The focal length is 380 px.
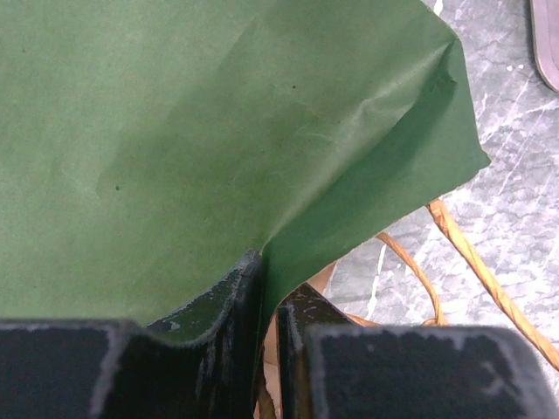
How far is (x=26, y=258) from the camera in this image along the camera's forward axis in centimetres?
21.6

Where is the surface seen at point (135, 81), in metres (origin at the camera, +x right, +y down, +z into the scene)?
(-0.083, -0.074, 0.218)

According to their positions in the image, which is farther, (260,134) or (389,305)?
(389,305)

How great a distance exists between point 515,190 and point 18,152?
0.34m

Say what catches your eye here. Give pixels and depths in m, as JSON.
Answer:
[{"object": "creased matte-green paper bag", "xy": [132, 131], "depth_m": 0.220}]

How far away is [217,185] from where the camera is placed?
0.24m

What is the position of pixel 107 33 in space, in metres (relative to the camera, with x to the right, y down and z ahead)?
(-0.097, -0.099, 0.212)

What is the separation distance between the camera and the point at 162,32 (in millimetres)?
218

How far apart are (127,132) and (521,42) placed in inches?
11.25

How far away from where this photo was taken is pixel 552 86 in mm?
278

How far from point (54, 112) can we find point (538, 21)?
1.089ft

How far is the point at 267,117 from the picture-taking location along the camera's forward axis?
0.24 meters

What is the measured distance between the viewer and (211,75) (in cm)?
22.8

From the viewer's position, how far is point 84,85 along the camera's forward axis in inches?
8.38

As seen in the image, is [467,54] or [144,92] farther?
[467,54]

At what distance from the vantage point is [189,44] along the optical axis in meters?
0.22

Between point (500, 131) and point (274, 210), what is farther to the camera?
point (500, 131)

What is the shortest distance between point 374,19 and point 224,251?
0.579 feet
